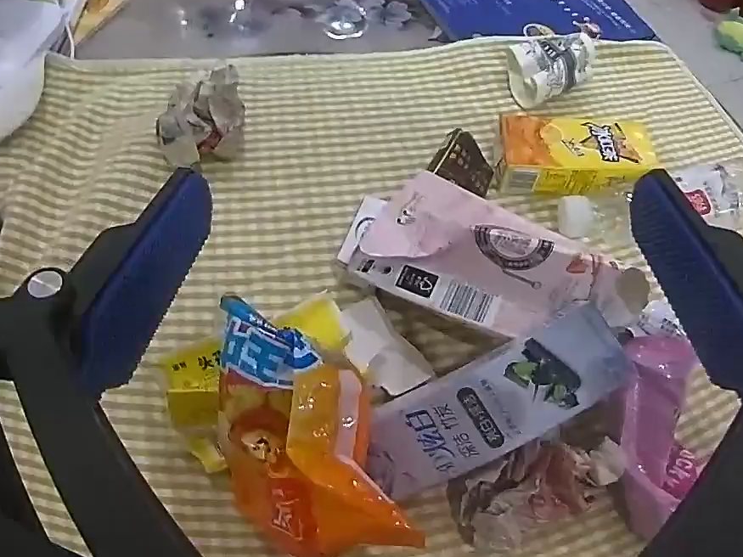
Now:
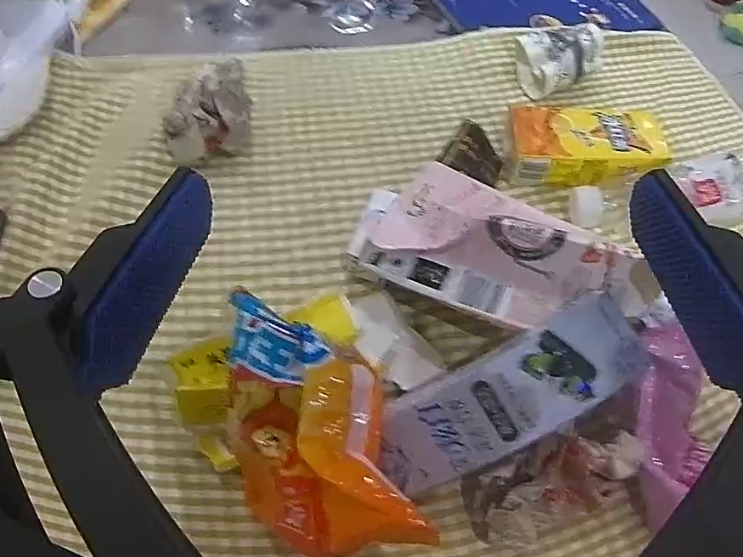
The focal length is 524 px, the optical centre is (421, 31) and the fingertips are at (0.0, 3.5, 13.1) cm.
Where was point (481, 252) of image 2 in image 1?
[469, 261]
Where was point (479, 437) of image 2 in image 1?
[464, 442]
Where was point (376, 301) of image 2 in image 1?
[365, 307]
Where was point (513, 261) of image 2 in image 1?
[500, 271]
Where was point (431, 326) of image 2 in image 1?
[420, 333]
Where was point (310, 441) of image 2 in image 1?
[299, 445]
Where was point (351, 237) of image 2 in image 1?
[342, 243]
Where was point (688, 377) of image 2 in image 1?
[672, 386]
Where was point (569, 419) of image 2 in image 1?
[554, 425]
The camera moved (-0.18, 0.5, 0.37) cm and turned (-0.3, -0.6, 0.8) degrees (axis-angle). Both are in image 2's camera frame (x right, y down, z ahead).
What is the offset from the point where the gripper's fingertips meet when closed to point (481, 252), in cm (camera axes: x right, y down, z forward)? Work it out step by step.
Same point in image 1: (469, 261)
Lens distortion: too large to triangulate
Depth ≈ 30.9 cm
Right of the camera ≈ 3.8 cm
Down from the camera ≈ 14.0 cm
From the fingertips = (right, down, depth) - fingertips = (3.8, 14.0, 30.9) - (0.0, 3.5, 13.1) = (3.8, 10.5, 17.8) cm
Is that point where the fingertips would close? no
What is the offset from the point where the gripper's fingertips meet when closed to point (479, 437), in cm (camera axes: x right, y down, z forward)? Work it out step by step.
Same point in image 1: (464, 442)
Lens distortion: too large to triangulate
Depth ≈ 20.4 cm
Right of the camera ≈ 2.9 cm
Down from the camera ≈ 20.5 cm
From the fingertips = (right, down, depth) - fingertips = (2.9, 20.5, 20.4) - (0.0, 3.5, 13.1) = (2.9, 17.0, 7.3) cm
Is that point where the fingertips would close? no
